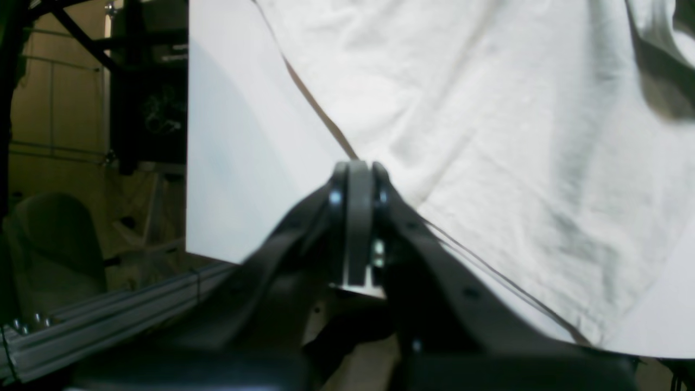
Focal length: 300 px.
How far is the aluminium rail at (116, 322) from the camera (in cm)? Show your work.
Actual size ≈ 7.4 cm
Opposite edges: (107, 293), (122, 340)
Apparent size = √((122 - 107)² + (340 - 293)²) = 49 px
Distance from the camera = focal length × actual size / apparent size = 300 × 7.4 / 49 = 45.3 cm
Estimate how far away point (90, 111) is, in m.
1.35
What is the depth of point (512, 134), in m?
0.17
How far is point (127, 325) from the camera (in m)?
0.45
